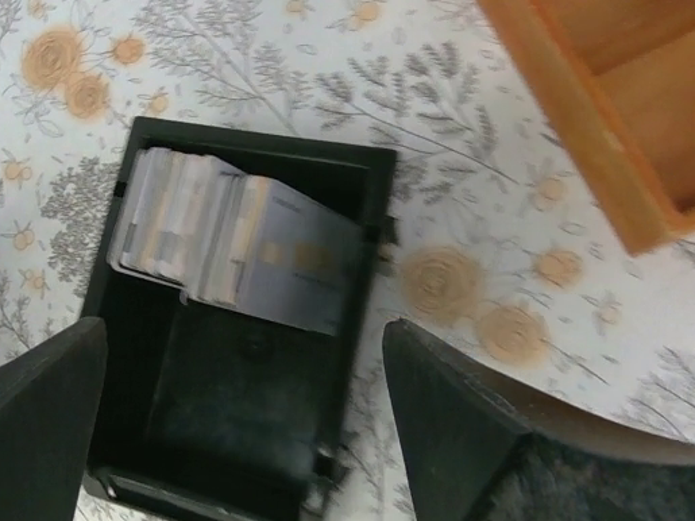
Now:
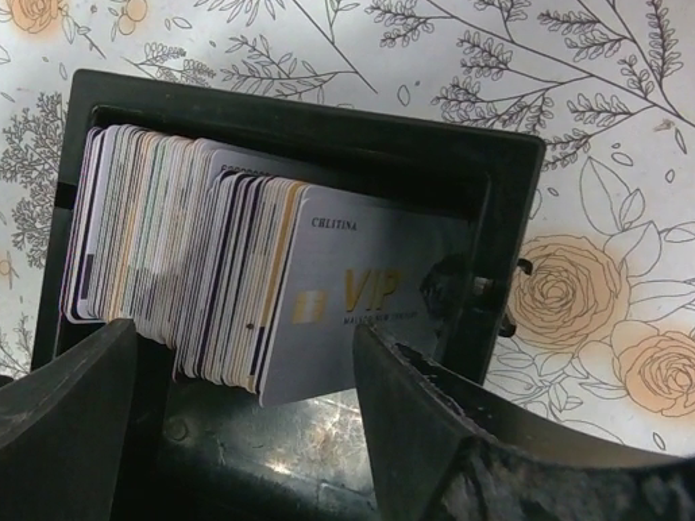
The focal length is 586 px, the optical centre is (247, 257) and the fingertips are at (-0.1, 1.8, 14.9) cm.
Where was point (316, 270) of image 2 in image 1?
[276, 231]
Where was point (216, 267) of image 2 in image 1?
[215, 228]
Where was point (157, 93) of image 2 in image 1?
[185, 129]
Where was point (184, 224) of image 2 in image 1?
[196, 203]
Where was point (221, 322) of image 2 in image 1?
[217, 261]
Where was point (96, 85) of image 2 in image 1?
[149, 126]
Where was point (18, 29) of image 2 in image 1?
[71, 114]
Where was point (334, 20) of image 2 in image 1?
[291, 114]
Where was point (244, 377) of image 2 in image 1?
[231, 294]
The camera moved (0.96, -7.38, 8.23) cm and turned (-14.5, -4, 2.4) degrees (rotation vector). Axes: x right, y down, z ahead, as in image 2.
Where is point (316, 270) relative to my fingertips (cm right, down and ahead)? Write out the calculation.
In image 1: (276, 231)
Lens distortion: small
Corrected for the turn = (276, 231) rotated by (14.5, 4, -2.4) degrees = (315, 75)
Parallax in y = 75 - 270 = -195 px
Pixels from centre = 75 - 257 = -182 px
Depth = (focal length · move down - pixels from centre · move ahead) / parallax = (586 · (-7.38) - (-182) · 8.23) / (-195) = (-4324.68 - (-1497.86)) / (-195) = -2826.82 / (-195) = 14.5 cm
Right of the camera = (x - centre x) · depth / focal length = (316 - 247) · 14.5 / 586 = 1.7 cm
Down from the camera = (y - centre y) · depth / focal length = (270 - 257) · 14.5 / 586 = 0.3 cm
Offset = (right, down, depth) - fingertips = (1.7, 0.3, 14.5) - (-0.1, 1.8, 14.9) = (1.8, -1.5, -0.4) cm
Would the fingertips close on that exact spot? maybe
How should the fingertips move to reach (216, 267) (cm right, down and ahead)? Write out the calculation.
In image 1: (215, 228)
Lens distortion: small
Corrected for the turn = (215, 228) rotated by (14.5, 4, -2.4) degrees = (251, 75)
Parallax in y = 75 - 267 = -192 px
Pixels from centre = 75 - 257 = -182 px
Depth = (focal length · move down - pixels from centre · move ahead) / parallax = (586 · (-7.38) - (-182) · 8.23) / (-192) = (-4324.68 - (-1497.86)) / (-192) = -2826.82 / (-192) = 14.7 cm
Right of the camera = (x - centre x) · depth / focal length = (216 - 247) · 14.7 / 586 = -0.8 cm
Down from the camera = (y - centre y) · depth / focal length = (267 - 257) · 14.7 / 586 = 0.3 cm
Offset = (right, down, depth) - fingertips = (-0.8, 0.3, 14.7) - (-0.1, 1.8, 14.9) = (-0.7, -1.5, -0.2) cm
Would the fingertips close on that exact spot? maybe
